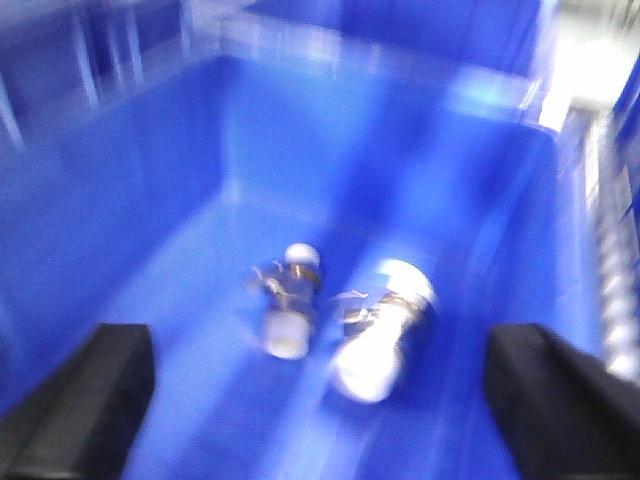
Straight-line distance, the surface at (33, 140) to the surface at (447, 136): 32 cm.
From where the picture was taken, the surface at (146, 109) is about 41 cm away.
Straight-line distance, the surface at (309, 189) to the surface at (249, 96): 11 cm.
